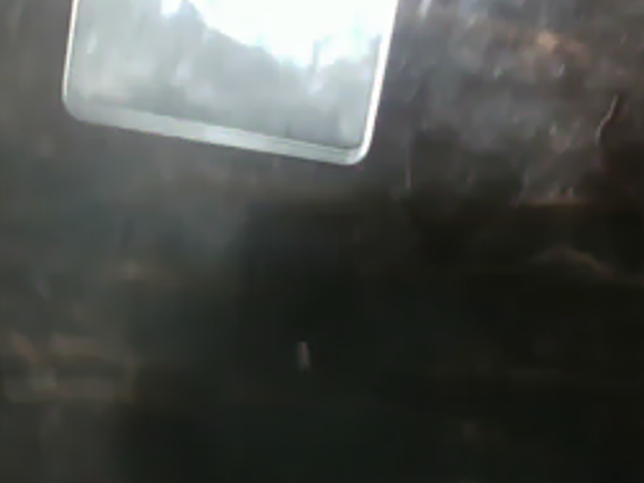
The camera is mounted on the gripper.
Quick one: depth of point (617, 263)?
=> Approximately 0.414 metres.
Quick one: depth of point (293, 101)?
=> Approximately 0.398 metres.
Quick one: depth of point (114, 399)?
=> Approximately 0.426 metres.
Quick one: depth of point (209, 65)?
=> Approximately 0.395 metres.
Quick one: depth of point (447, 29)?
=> Approximately 0.393 metres.
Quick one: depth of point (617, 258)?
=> Approximately 0.414 metres.
